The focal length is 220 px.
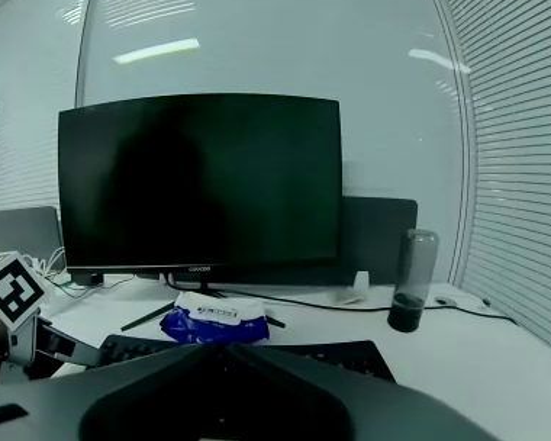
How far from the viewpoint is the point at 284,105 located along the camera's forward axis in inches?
17.08

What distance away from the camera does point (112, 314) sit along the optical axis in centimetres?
37.2

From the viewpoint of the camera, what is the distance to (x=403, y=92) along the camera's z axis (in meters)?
0.59

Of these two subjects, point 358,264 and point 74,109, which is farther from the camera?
point 358,264

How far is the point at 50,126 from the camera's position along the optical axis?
0.47 metres

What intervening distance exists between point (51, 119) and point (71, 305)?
2.079 ft

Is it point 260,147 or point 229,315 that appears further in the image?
point 260,147

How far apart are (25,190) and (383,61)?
1.28 m

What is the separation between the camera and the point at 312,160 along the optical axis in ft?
1.51

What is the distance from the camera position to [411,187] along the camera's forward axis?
2.050ft

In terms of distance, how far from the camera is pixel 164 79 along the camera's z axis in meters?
0.52

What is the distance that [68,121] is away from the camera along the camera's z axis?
1.010ft

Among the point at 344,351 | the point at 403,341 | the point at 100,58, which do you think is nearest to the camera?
the point at 344,351

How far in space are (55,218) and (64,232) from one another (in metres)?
0.32

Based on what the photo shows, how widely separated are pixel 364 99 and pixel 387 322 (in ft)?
1.85

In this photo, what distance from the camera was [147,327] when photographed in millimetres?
353

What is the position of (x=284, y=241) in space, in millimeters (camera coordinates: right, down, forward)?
(20, 43, 455)

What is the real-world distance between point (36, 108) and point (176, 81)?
559 mm

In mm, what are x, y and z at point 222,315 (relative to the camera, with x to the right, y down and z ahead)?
(-93, 175, 372)

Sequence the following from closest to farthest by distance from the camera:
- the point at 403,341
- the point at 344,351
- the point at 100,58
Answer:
1. the point at 344,351
2. the point at 403,341
3. the point at 100,58

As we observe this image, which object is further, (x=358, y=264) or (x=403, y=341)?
(x=358, y=264)

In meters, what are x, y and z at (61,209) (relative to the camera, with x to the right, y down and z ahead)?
(-0.431, -0.032, 0.318)

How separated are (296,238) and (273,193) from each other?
0.10 metres
